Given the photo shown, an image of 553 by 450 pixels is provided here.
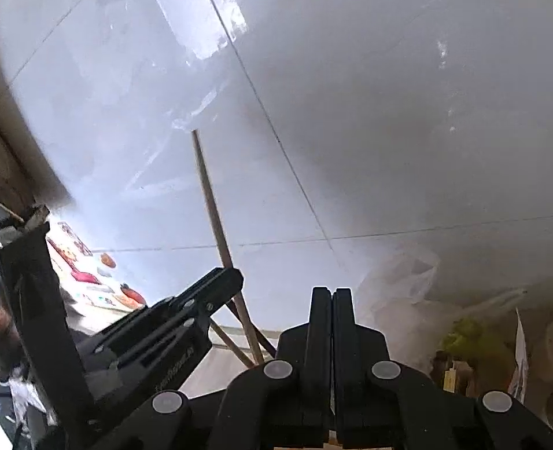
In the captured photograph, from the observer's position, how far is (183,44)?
0.865 feet

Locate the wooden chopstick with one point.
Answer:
[213, 213]

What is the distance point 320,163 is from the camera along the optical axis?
30.0 cm

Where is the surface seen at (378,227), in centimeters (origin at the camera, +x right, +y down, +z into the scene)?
(9.5, 0.3, 32.4)

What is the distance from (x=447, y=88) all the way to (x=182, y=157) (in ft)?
0.85

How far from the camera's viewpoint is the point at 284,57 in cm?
24.4

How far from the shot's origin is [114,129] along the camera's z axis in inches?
14.24

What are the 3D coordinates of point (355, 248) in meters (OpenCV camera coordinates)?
(0.079, 0.024, 0.354)

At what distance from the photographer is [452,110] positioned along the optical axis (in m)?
0.22

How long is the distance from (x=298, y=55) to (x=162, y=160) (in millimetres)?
198

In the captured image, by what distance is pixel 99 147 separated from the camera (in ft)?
1.29

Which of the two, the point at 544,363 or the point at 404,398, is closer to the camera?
the point at 404,398

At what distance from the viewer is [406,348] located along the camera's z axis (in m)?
0.36

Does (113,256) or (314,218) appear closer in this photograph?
(314,218)

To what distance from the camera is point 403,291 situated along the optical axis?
0.34 m

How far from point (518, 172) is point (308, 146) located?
176mm

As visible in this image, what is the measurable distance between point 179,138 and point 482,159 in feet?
0.91

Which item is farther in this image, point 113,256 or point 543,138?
point 113,256
